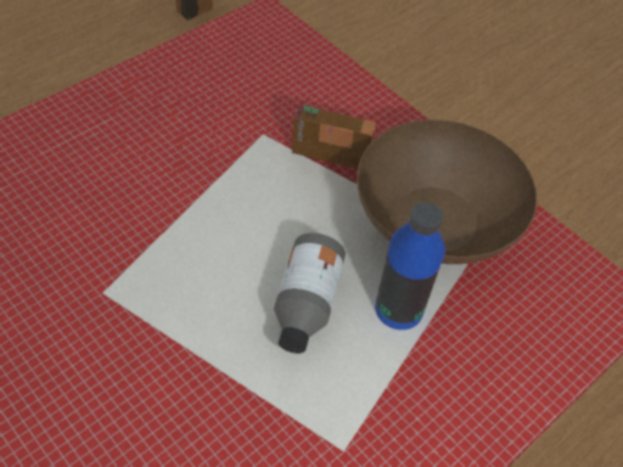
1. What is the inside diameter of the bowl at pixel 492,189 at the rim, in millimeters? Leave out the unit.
203
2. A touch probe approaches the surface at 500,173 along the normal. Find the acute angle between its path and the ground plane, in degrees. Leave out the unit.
37
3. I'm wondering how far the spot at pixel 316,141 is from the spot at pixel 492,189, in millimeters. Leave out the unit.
223
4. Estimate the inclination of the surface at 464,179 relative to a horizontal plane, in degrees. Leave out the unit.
37
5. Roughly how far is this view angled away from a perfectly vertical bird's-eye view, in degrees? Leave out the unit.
37
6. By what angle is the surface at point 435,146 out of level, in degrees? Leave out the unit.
51
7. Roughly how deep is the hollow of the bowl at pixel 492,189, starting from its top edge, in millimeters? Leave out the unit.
64
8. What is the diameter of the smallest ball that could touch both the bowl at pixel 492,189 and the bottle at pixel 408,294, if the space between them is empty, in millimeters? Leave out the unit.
5
